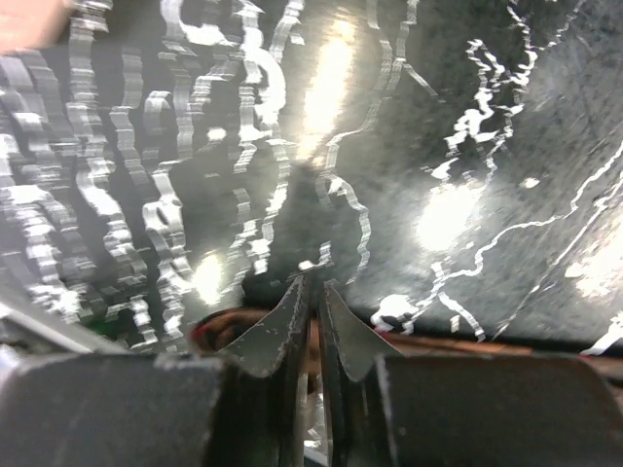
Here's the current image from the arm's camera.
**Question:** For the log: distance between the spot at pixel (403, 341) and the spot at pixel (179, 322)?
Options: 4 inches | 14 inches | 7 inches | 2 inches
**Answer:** 7 inches

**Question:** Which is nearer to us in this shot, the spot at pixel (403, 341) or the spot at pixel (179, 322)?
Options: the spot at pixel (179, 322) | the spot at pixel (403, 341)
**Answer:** the spot at pixel (403, 341)

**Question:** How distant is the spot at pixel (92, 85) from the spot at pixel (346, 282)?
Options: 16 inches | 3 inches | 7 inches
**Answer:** 7 inches

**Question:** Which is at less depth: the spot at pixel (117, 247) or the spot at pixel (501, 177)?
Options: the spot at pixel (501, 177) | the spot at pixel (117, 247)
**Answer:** the spot at pixel (501, 177)

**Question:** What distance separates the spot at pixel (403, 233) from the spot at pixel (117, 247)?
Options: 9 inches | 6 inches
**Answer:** 9 inches

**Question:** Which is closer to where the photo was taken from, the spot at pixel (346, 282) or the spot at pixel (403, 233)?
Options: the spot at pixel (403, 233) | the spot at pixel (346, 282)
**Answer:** the spot at pixel (403, 233)

